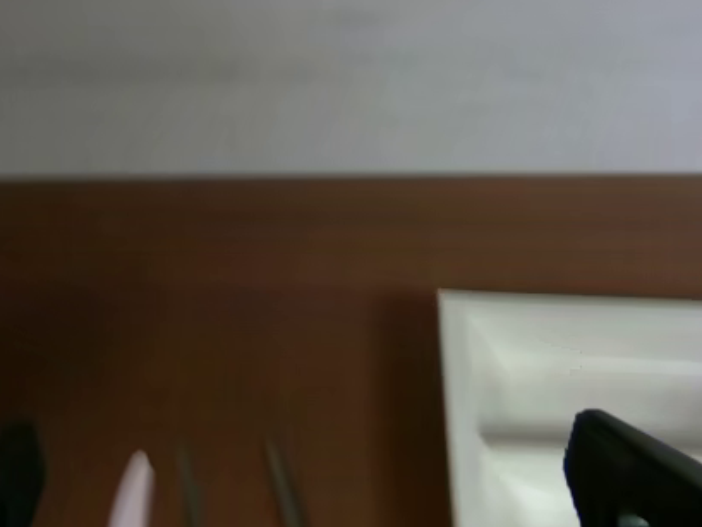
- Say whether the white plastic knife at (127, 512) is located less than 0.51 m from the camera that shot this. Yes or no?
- yes
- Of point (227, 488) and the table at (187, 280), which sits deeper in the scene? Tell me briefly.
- The table at (187, 280), it's more distant.
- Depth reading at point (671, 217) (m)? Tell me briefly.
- 0.559 m or so.
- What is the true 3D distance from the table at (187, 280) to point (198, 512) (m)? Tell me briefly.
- About 0.206 m, straight-line.
